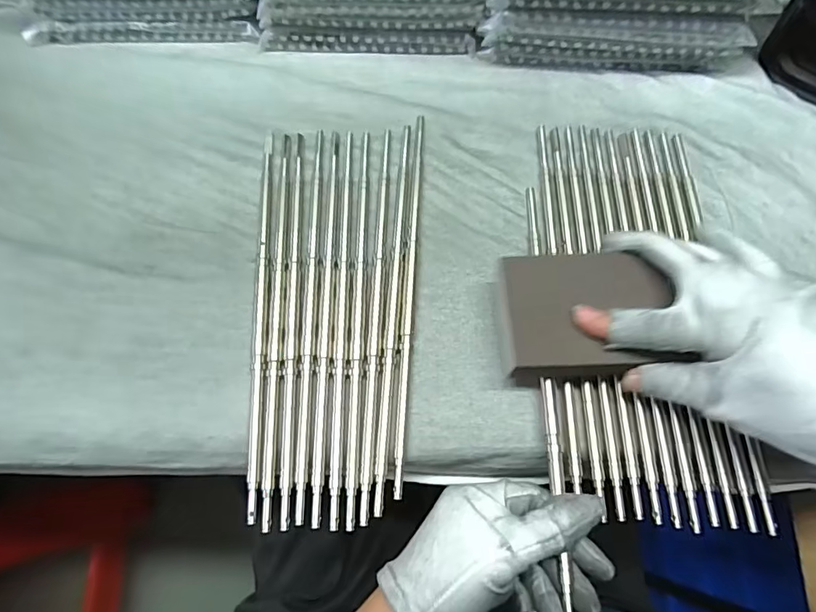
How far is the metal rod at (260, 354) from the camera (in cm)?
30.9
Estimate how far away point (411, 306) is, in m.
0.313
